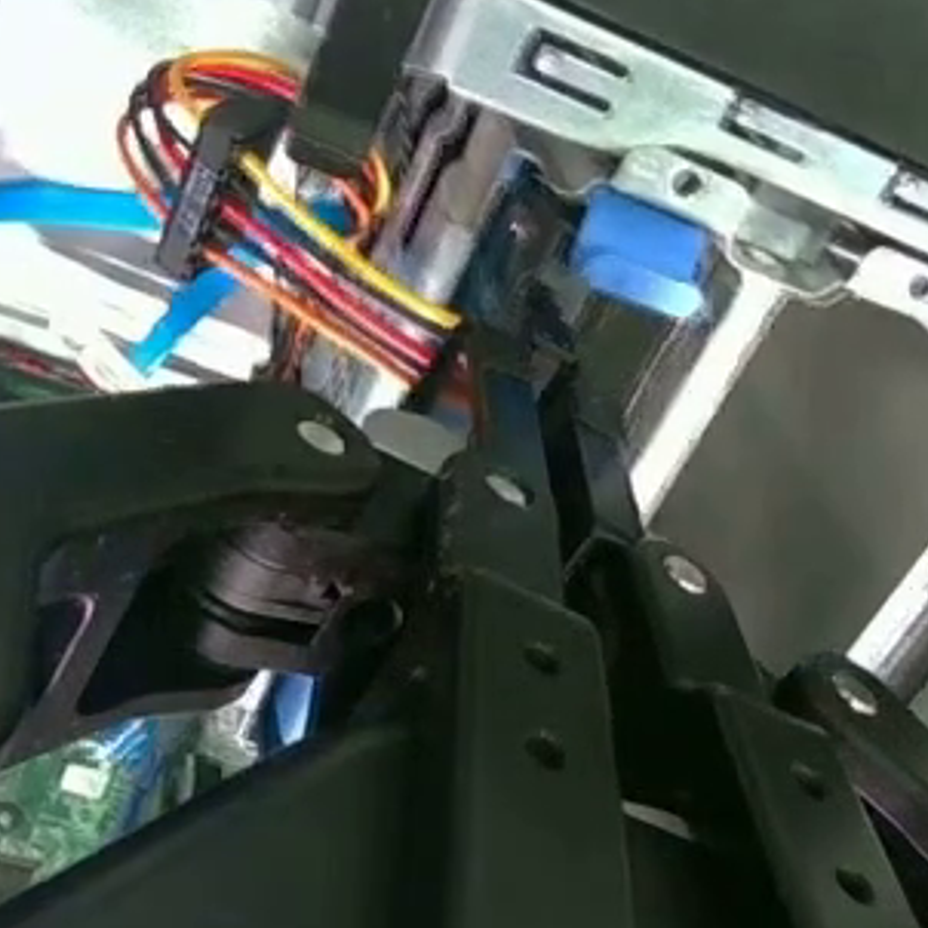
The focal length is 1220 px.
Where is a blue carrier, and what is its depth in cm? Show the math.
Pixel: (643, 256)
Edge pixels: (576, 231), (704, 274)
Size in the image = √((704 − 576)² + (274 − 231)²) = 135 px
Physical size ≈ 1.8 cm
Depth = focal length × physical size / size in the image = 1220 × 1.8 / 135 = 16.3 cm
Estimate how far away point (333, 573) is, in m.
0.112
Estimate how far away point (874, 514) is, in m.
0.214
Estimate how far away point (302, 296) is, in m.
0.160
